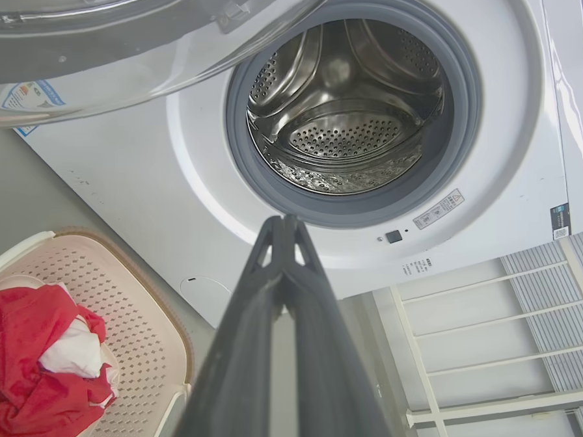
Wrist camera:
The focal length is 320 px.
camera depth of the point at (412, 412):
1.96 m.
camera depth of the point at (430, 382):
1.94 m.
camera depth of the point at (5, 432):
0.34 m.
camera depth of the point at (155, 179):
0.51 m.
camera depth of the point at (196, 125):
0.46 m.
